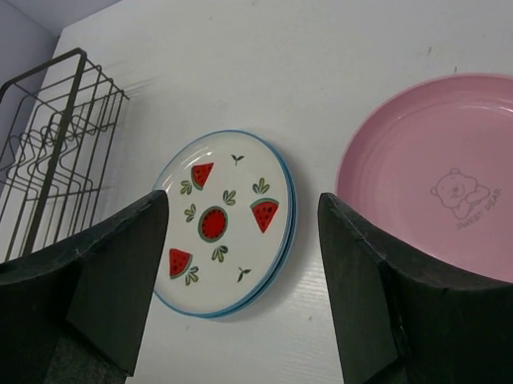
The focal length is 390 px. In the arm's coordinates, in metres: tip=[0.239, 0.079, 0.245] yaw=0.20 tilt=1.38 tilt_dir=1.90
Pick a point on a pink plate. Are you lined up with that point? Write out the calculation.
Pink plate: pixel (465, 172)
Where the gripper would land if lowered vertically: (405, 280)
Error right in the image ≈ 0.063 m
Error up in the image ≈ 0.081 m
Image right, in the arm's axes = (cos(yaw), sin(yaw)) = (cos(0.20), sin(0.20)) = (0.980, 0.199)
Image up, in the arm's axes = (-sin(yaw), cos(yaw)) = (-0.199, 0.980)
Move = error right × image right + error up × image up = 0.063 × (0.980, 0.199) + 0.081 × (-0.199, 0.980) = (0.046, 0.092) m
Goal = tip + move = (0.239, 0.079) + (0.046, 0.092) = (0.285, 0.171) m
Distance to move = √(0.046² + 0.092²) = 0.103 m
Lined up (within 0.02 m)? 0.103 ≥ 0.02, so no
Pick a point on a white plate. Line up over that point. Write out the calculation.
White plate: pixel (223, 222)
Where the gripper would land if lowered vertically: (405, 280)
Error right in the image ≈ -0.184 m
Error up in the image ≈ 0.075 m
Image right, in the arm's axes = (cos(yaw), sin(yaw)) = (cos(0.20), sin(0.20)) = (0.980, 0.199)
Image up, in the arm's axes = (-sin(yaw), cos(yaw)) = (-0.199, 0.980)
Move = error right × image right + error up × image up = -0.184 × (0.980, 0.199) + 0.075 × (-0.199, 0.980) = (-0.195, 0.037) m
Goal = tip + move = (0.239, 0.079) + (-0.195, 0.037) = (0.044, 0.116) m
Distance to move = √((-0.195)² + 0.037²) = 0.198 m
Lined up before moving (within 0.02 m)? 0.198 ≥ 0.02, so no
